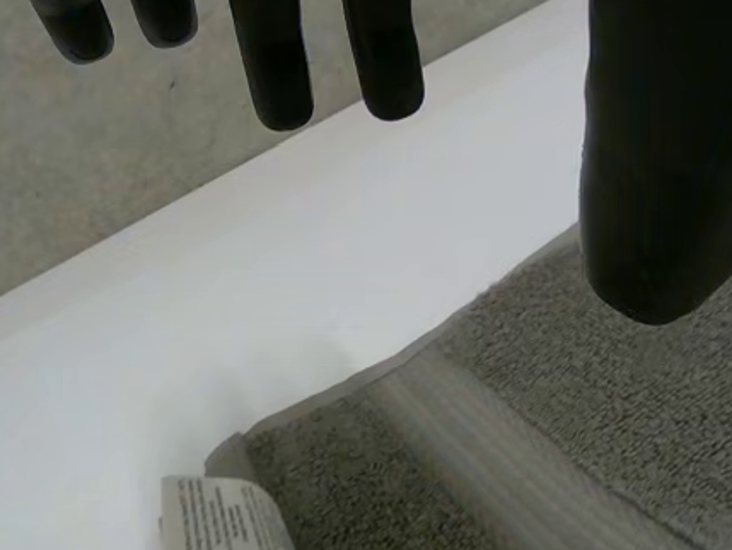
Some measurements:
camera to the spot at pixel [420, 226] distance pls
Along the camera's viewing axis, the spot at pixel [420, 226] is 41.4 centimeters out.
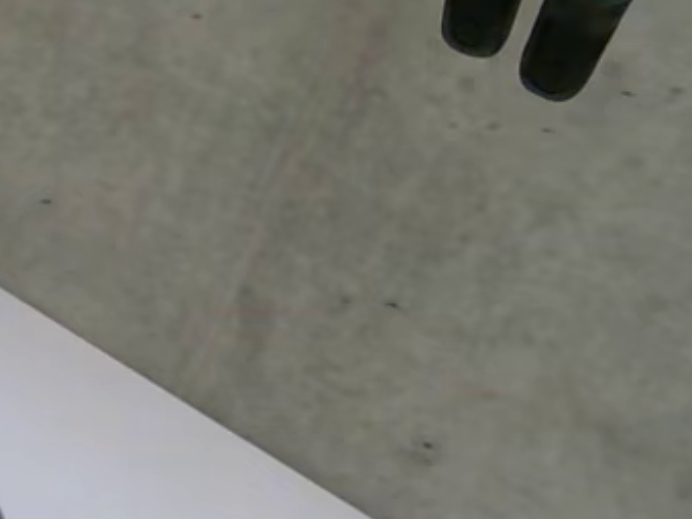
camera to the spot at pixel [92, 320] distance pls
Along the camera's viewing axis, the spot at pixel [92, 320] is 74.6 centimeters out.
